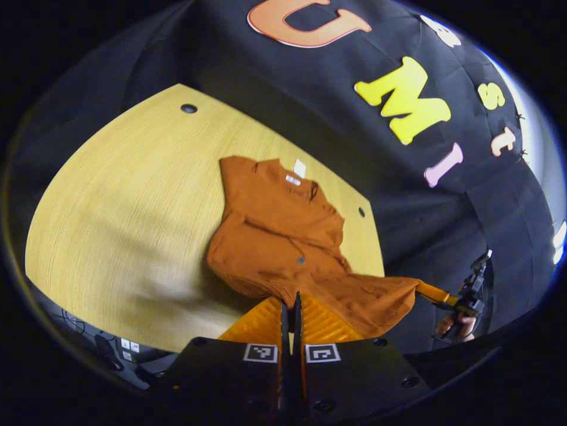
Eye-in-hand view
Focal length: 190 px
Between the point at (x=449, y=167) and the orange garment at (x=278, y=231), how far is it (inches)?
Estimated: 34.6 in.

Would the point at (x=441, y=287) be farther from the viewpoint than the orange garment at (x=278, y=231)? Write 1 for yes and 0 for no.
1

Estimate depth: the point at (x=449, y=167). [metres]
Around 0.619 m.

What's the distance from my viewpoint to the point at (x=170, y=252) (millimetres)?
Around 284 mm.

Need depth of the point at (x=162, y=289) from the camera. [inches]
I'd estimate 9.6 in.

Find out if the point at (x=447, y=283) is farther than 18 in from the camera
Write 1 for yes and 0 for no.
1

